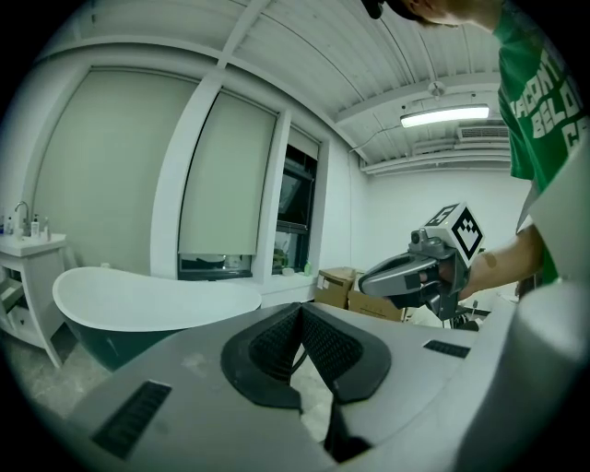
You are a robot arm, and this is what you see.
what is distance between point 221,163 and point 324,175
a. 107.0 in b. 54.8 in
b.

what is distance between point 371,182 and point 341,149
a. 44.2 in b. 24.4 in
a.

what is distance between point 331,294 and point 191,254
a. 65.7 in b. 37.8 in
a.

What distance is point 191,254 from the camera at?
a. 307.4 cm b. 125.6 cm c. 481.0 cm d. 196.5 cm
b.

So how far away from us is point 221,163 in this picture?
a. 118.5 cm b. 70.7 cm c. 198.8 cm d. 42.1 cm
a.

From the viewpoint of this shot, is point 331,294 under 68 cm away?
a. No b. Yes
a.

